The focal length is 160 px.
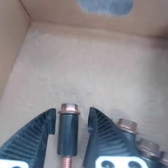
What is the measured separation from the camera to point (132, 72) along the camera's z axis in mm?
167

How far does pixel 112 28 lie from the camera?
178mm

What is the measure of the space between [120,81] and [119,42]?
4.6 centimetres

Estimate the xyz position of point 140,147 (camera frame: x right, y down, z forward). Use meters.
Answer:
(0.047, 0.052, 0.134)

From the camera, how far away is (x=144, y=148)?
133 millimetres

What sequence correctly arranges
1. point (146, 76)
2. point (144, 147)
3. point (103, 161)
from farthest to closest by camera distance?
1. point (146, 76)
2. point (144, 147)
3. point (103, 161)

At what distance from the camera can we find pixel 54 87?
175mm

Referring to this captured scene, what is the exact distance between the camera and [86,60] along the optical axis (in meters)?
0.179

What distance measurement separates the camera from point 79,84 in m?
0.172

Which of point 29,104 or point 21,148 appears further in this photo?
point 29,104

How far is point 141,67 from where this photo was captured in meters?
0.167

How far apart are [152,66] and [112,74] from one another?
41 millimetres

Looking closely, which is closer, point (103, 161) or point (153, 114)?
point (103, 161)

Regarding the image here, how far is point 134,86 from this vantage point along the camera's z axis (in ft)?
0.534

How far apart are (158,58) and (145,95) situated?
42 mm

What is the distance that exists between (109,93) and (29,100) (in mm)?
87

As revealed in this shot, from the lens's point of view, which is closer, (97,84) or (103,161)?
(103,161)

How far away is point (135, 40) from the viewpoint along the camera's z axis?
0.581 feet

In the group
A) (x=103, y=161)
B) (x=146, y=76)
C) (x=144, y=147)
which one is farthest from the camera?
(x=146, y=76)

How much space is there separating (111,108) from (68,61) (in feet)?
0.231

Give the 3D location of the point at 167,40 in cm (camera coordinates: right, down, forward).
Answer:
(8.8, -4.6, 17.2)

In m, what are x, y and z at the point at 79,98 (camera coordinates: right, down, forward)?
(-0.005, 0.015, 0.167)

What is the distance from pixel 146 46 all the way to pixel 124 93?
57mm
